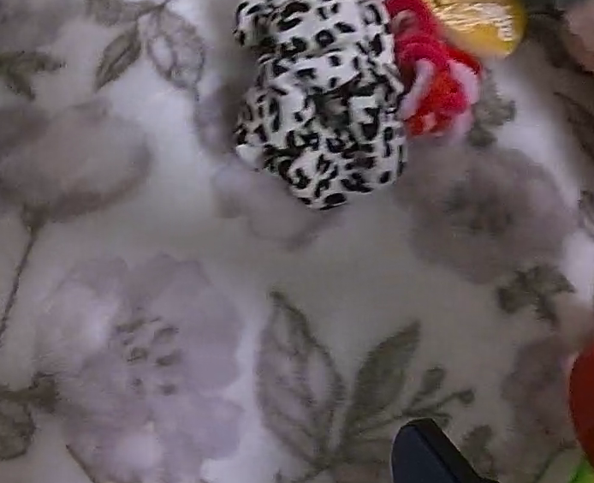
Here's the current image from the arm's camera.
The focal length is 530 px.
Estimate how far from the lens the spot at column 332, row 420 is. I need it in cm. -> approx. 16 centimeters
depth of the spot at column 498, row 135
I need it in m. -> approx. 0.20 meters
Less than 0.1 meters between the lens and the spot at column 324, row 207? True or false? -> false
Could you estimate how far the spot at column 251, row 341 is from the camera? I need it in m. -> approx. 0.16 meters
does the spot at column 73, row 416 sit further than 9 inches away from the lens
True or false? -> false
